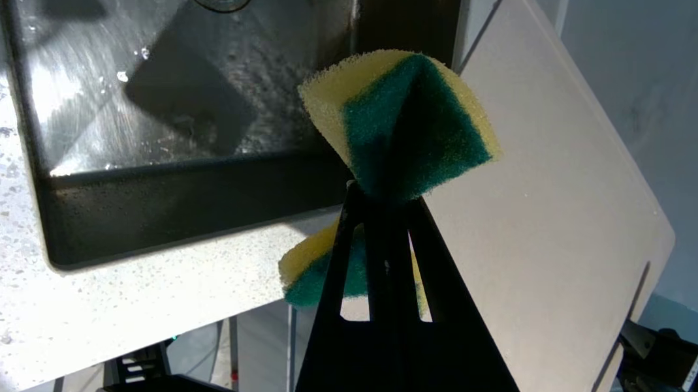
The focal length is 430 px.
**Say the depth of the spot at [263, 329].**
Roughly 126.4 cm.

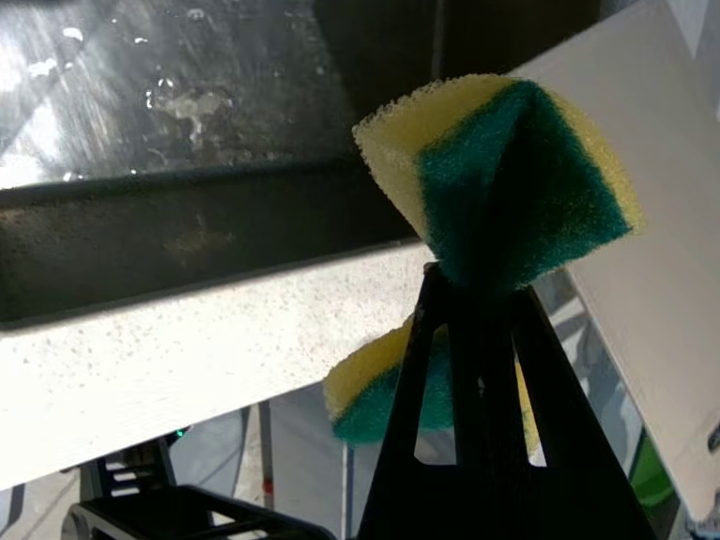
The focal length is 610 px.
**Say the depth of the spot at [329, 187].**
Roughly 61.1 cm.

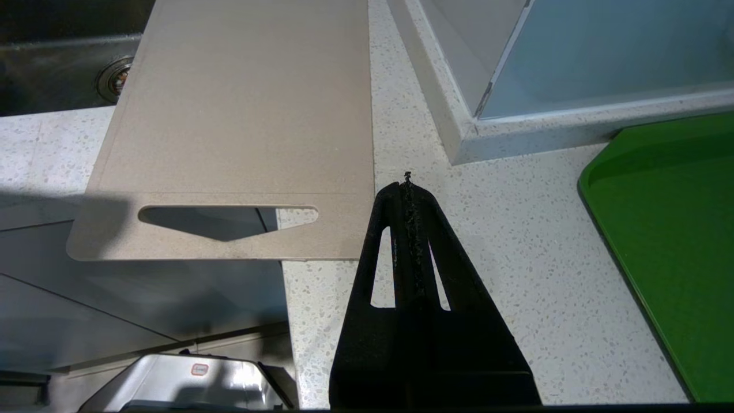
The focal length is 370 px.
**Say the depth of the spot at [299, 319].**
Roughly 28.8 cm.

